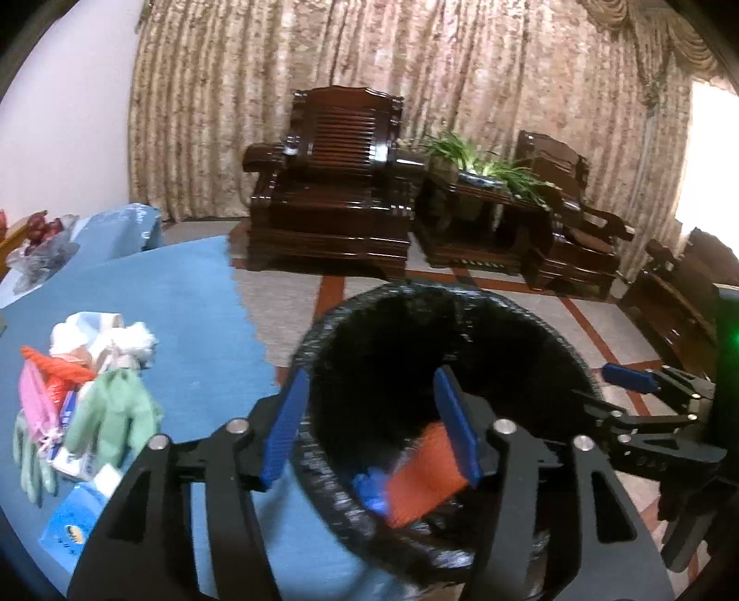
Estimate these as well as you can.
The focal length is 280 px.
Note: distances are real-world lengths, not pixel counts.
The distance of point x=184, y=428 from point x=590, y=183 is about 298.4 centimeters.
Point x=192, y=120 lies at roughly 149.5 centimeters from the camera.
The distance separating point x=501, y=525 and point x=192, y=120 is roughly 246.5 centimeters.
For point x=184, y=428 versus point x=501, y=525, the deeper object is point x=184, y=428.
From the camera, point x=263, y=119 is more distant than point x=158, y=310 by 131.9 centimeters.
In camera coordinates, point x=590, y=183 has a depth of 184.8 centimeters.
